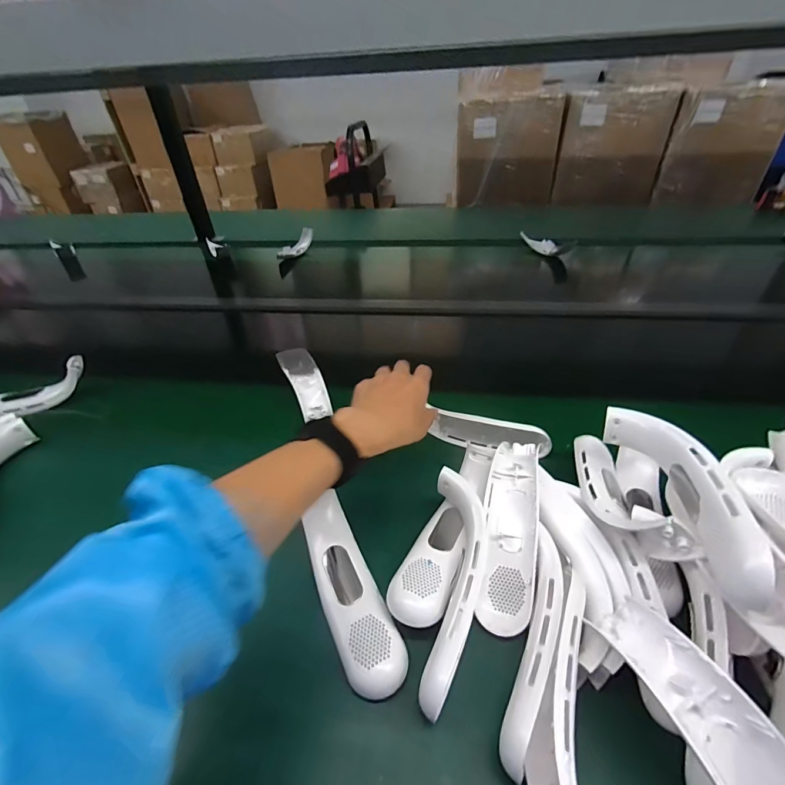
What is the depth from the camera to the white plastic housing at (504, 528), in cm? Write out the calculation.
Edges: (516, 443), (501, 638)
Real span across the line of sight ~ 19.2 cm
Apparent span = sqrt((516 - 501)**2 + (638 - 443)**2) = 196 px
Focal length ~ 390 px
Depth = focal length * real span / apparent span = 390 * 19.2 / 196 = 38.2 cm
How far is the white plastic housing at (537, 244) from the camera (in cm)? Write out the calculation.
Edges: (520, 237), (560, 249)
Real span across the line of sight ~ 11.5 cm
Apparent span = sqrt((560 - 520)**2 + (249 - 237)**2) = 42 px
Depth = focal length * real span / apparent span = 390 * 11.5 / 42 = 106.8 cm
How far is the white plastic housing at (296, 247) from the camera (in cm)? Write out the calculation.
Edges: (277, 259), (312, 228)
Real span across the line of sight ~ 13.9 cm
Apparent span = sqrt((312 - 277)**2 + (259 - 228)**2) = 47 px
Depth = focal length * real span / apparent span = 390 * 13.9 / 47 = 115.3 cm
